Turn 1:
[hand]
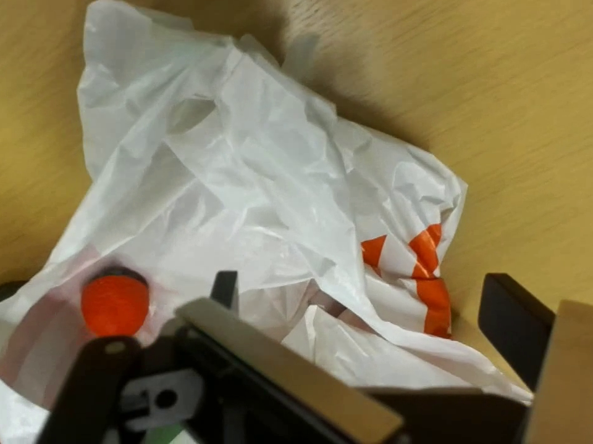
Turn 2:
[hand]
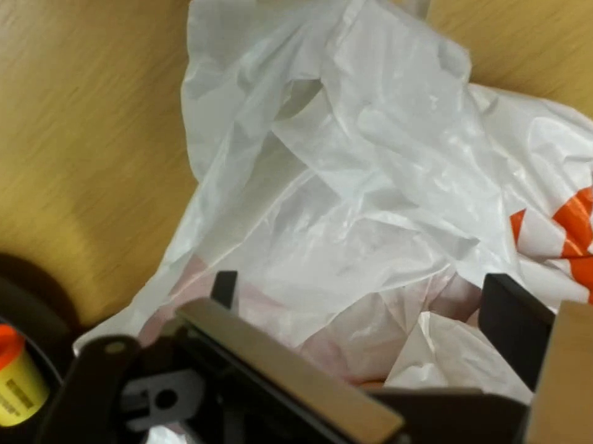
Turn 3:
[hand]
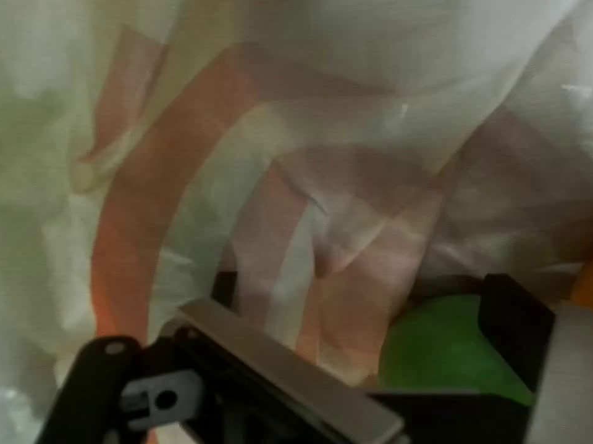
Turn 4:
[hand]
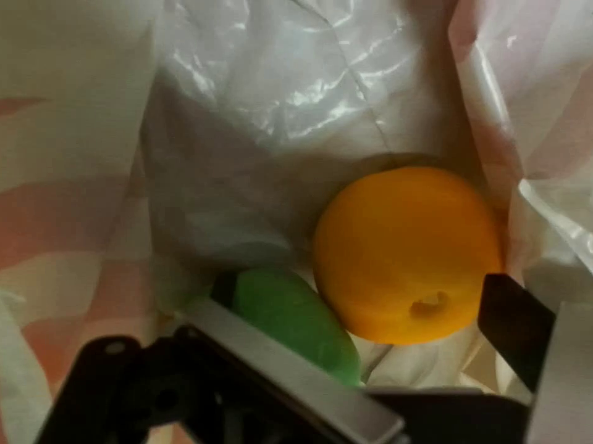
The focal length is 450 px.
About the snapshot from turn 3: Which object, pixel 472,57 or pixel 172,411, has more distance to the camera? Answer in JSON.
{"estimate": "pixel 472,57"}
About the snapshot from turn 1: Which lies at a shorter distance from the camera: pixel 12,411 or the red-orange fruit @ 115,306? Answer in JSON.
{"estimate": "pixel 12,411"}
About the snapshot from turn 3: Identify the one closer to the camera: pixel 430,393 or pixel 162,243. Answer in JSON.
{"estimate": "pixel 430,393"}
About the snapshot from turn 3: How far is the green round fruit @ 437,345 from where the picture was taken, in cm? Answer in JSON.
{"estimate_cm": 16.5}
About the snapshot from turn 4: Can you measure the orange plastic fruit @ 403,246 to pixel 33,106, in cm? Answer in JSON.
{"estimate_cm": 13.1}
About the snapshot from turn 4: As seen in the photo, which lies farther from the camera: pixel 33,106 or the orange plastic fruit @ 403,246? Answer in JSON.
{"estimate": "orange plastic fruit @ 403,246"}
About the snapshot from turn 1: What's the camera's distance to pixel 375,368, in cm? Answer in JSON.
{"estimate_cm": 30.4}
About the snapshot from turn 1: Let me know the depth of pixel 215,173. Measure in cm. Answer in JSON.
{"estimate_cm": 24.8}
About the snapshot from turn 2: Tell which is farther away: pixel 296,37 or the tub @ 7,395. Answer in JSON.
{"estimate": "tub @ 7,395"}
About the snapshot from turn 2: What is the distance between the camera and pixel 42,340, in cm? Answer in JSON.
{"estimate_cm": 25.0}
